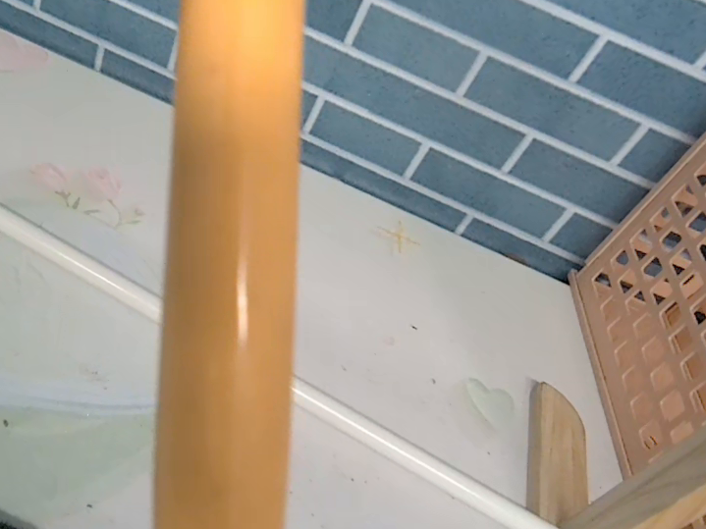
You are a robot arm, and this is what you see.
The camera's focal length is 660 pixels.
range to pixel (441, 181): 58.7 centimetres
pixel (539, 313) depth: 57.2 centimetres
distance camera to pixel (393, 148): 57.4 centimetres
